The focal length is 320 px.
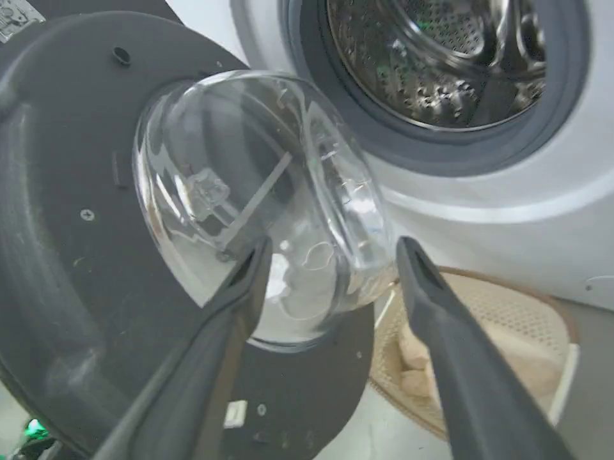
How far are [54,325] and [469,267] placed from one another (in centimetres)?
54.5

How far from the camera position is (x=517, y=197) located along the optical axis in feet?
1.227

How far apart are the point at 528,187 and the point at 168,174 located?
383mm

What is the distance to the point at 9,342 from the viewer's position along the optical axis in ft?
0.543

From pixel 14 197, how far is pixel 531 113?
412 mm

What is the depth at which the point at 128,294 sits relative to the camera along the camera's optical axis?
0.678 ft

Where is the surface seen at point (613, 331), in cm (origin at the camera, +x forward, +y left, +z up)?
(46.9, -49.9, -16.7)

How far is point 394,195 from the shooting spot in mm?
526

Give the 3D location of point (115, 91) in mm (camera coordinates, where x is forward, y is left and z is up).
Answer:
(240, 144, 104)

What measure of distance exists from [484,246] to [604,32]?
1.034 feet

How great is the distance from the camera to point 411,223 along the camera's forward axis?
54.2 centimetres

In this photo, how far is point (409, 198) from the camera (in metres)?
0.509

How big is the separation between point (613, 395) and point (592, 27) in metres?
0.513

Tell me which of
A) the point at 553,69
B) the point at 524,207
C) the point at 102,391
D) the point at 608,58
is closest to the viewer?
the point at 102,391

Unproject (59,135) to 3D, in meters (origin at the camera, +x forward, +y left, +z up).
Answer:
(0.204, 0.157, 0.061)

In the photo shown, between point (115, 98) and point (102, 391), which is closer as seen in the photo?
point (102, 391)

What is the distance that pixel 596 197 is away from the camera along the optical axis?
0.971 ft

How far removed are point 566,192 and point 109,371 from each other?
437 mm

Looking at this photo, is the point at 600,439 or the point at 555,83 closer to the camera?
the point at 555,83

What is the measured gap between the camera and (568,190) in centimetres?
31.8

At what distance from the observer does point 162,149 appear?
0.239 m

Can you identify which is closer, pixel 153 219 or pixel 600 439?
pixel 153 219

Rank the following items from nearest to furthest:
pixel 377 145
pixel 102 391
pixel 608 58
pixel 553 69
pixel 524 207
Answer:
pixel 102 391 → pixel 608 58 → pixel 553 69 → pixel 524 207 → pixel 377 145
